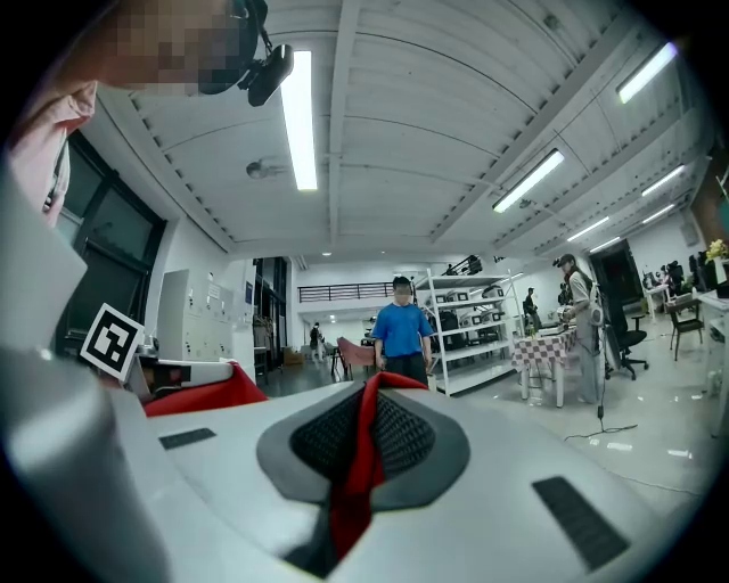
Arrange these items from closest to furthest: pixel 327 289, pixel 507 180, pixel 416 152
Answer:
pixel 416 152, pixel 507 180, pixel 327 289

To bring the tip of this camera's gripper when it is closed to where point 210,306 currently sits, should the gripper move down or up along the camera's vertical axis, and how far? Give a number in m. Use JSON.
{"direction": "down", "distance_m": 0.079}

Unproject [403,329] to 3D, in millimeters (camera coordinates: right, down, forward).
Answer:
(372, 346, 1707)

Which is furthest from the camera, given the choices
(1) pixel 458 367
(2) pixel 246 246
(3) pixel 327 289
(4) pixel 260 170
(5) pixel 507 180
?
(3) pixel 327 289

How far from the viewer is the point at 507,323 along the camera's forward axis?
119.08 inches

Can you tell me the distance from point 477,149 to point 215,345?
12.628ft

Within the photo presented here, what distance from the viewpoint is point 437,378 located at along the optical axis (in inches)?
102.68

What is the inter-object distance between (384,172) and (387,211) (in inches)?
29.11

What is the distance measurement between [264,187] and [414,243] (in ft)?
8.855

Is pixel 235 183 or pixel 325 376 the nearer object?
pixel 235 183

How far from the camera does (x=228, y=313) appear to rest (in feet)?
6.432

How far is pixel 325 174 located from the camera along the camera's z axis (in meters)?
1.730

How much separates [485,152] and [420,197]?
1.058m

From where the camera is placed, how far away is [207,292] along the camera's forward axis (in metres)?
1.597

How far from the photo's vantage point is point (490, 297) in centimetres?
264.1

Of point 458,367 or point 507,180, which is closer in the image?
point 507,180

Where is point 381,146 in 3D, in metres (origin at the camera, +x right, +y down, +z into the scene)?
(0.143, -1.550, 1.449)

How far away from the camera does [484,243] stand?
3590mm

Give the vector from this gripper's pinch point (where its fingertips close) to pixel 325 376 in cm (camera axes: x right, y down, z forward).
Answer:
(-93.5, 175.8, 348.6)

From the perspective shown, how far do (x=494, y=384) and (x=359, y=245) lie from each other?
132.74 inches

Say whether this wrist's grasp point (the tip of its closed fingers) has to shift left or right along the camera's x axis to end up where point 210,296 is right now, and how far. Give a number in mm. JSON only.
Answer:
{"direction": "left", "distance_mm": 1866}

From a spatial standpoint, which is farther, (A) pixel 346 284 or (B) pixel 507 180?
(A) pixel 346 284

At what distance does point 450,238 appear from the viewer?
3.433 metres

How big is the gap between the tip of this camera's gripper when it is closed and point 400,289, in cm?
169.1

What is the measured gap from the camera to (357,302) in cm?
512.6

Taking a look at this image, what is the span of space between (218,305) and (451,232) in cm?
412.6

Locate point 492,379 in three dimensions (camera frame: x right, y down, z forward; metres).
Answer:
(2.213, 1.486, 2.462)
